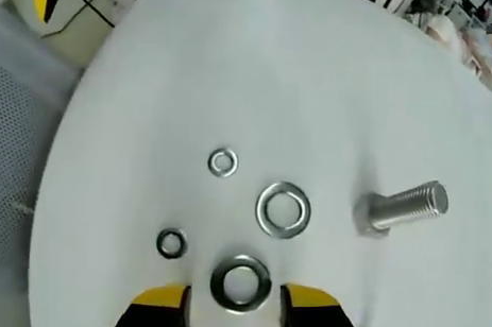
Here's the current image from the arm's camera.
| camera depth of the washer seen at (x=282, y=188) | 0.138 m |
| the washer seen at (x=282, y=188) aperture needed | 0.035 m |
